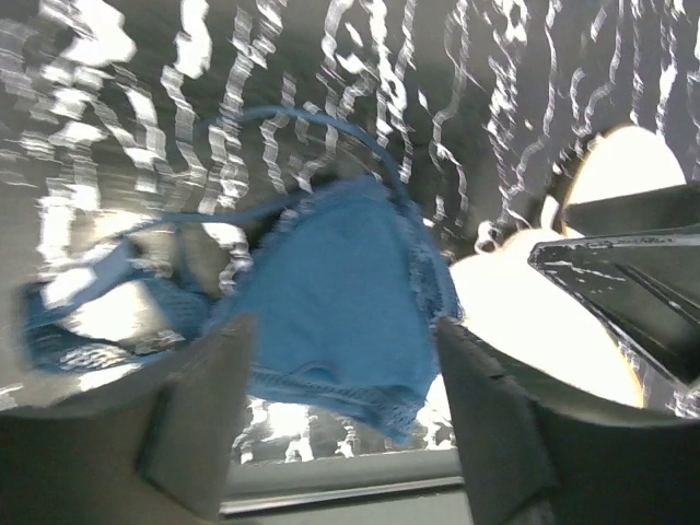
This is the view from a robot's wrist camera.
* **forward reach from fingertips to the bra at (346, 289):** 8.6 centimeters
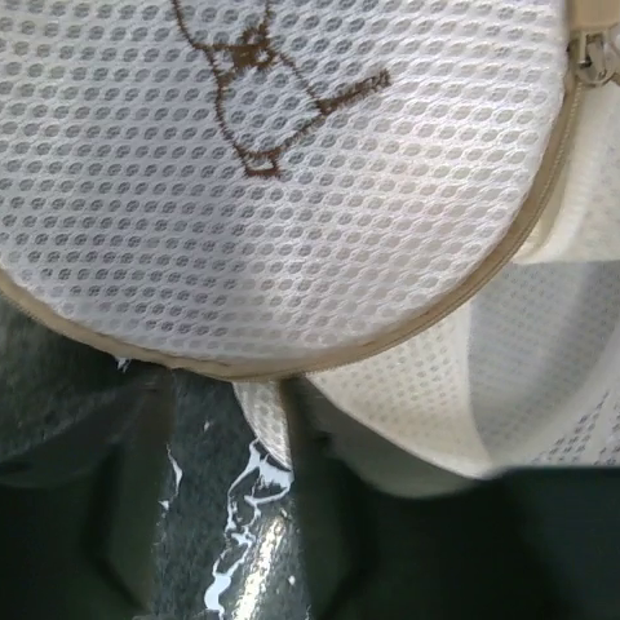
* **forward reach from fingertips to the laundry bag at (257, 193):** 1.9 centimeters
